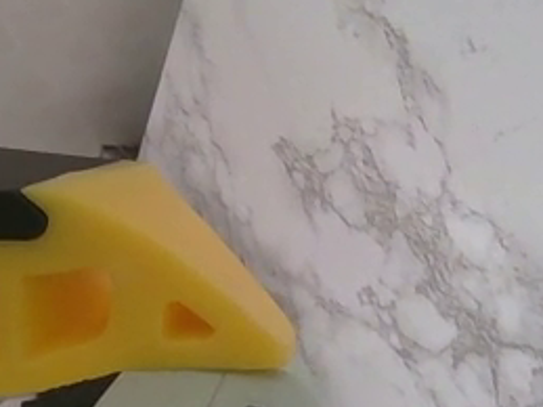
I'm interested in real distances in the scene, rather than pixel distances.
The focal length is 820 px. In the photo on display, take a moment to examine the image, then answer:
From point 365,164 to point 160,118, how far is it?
23.6cm

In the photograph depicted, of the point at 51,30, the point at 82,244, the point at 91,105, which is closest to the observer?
the point at 82,244

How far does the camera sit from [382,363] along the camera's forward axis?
43.0 centimetres

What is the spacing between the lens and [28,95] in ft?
2.151

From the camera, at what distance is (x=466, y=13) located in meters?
0.400

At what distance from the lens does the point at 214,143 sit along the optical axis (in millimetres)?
571

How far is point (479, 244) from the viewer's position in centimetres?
38.6

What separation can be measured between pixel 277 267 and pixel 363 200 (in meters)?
0.083

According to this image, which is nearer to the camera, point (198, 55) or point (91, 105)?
point (198, 55)

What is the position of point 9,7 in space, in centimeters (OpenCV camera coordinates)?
(-19.8, -14.9, 61.2)

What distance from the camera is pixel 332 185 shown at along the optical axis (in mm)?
470

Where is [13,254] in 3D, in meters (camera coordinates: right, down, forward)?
(-0.029, 0.006, 0.090)

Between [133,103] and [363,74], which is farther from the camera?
[133,103]

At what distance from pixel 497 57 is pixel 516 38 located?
0.46 inches

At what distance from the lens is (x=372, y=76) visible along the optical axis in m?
0.448

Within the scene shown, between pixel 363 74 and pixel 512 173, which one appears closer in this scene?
pixel 512 173

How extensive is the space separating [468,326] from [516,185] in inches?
2.66

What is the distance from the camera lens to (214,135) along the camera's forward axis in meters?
0.572

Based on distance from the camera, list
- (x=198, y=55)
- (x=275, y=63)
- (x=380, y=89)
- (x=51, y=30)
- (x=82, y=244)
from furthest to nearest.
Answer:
(x=51, y=30)
(x=198, y=55)
(x=275, y=63)
(x=380, y=89)
(x=82, y=244)

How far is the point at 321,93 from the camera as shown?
1.579 feet

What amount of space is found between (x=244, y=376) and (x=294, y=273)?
397 millimetres

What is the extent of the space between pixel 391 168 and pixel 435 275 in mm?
62

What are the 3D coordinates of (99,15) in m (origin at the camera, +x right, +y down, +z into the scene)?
(-0.139, -0.150, 0.658)
